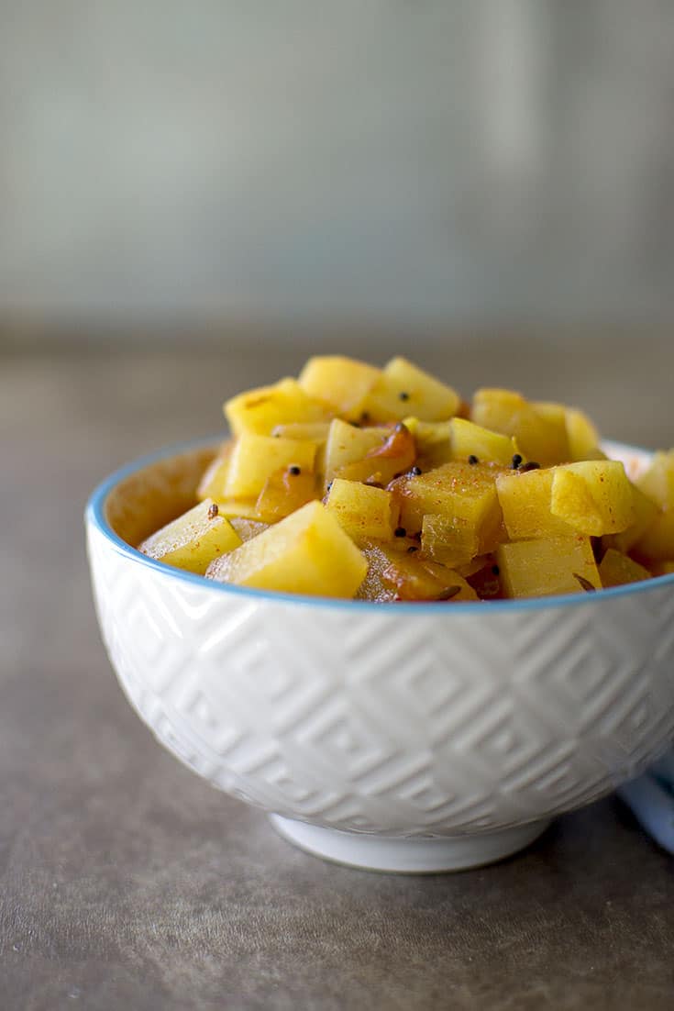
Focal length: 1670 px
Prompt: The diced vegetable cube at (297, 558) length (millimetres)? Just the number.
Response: 32

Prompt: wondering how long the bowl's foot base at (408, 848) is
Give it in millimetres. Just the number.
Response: 62

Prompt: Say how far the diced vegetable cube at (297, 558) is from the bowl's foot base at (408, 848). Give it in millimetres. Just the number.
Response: 80

